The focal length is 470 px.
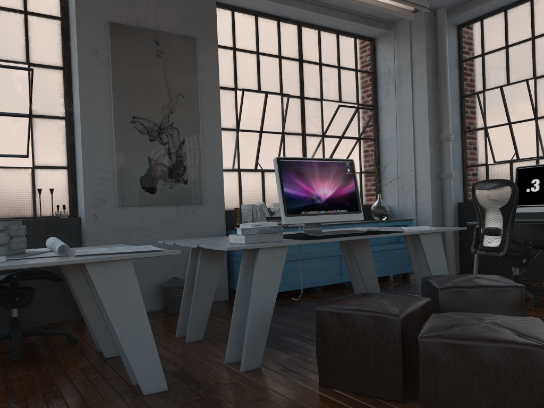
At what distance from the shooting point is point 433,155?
18.9 ft

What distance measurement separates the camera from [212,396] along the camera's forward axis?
2260 mm

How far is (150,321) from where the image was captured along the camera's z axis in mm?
3935

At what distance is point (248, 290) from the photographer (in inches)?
111

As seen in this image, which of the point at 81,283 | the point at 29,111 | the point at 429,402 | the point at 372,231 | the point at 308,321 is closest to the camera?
the point at 429,402

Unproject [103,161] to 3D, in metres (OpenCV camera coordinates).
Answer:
(-1.48, -0.49, 4.15)

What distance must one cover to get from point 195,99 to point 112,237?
1.55 metres

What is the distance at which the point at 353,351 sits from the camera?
2201mm

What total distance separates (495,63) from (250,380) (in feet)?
16.6

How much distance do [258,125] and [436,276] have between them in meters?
3.02

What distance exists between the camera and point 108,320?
2370 millimetres

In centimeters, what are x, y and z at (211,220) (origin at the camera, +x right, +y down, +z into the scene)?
(-60, 3, 471)

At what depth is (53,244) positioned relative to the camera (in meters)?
2.56

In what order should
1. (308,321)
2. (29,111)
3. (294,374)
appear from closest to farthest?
(294,374), (308,321), (29,111)

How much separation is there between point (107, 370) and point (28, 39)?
305 centimetres

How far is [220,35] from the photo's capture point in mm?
5152

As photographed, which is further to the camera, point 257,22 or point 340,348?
point 257,22

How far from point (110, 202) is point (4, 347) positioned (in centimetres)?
143

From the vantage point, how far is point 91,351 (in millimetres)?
3113

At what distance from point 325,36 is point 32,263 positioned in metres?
4.96

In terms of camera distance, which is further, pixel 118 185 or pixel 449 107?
pixel 449 107

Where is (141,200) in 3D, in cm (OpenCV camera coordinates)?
(-120, -15, 431)

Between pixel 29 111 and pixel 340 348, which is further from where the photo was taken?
pixel 29 111
